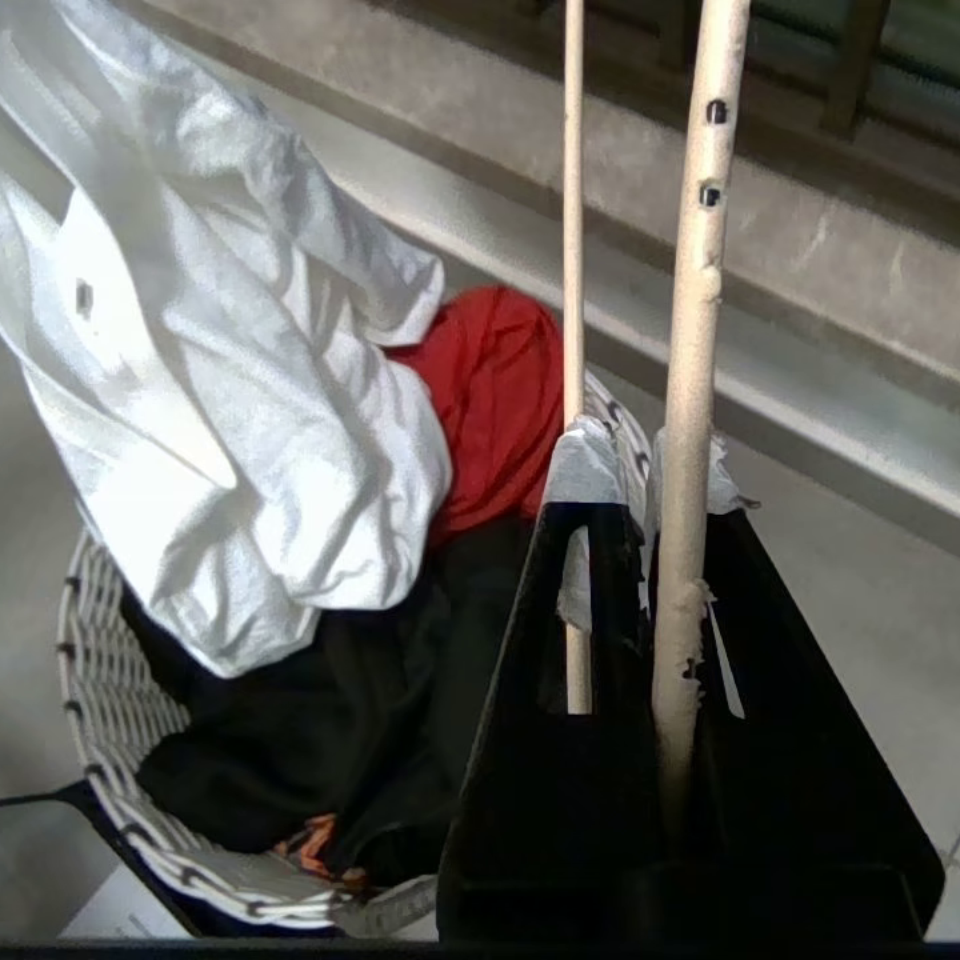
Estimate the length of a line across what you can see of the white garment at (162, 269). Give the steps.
Real size ≈ 15.8 cm
Edges: (13, 350), (329, 180)
Size in pixels = √((329 - 13)² + (350 - 180)²) = 359 px
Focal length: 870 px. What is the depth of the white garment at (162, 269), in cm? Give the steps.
Depth = focal length · real size / size in pixels = 870 · 15.8 / 359 = 38.3 cm
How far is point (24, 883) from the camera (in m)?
0.536
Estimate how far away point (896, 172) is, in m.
0.561
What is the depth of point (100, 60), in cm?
32.8
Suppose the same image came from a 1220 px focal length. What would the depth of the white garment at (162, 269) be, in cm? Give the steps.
Depth = focal length · real size / size in pixels = 1220 · 15.8 / 359 = 53.7 cm
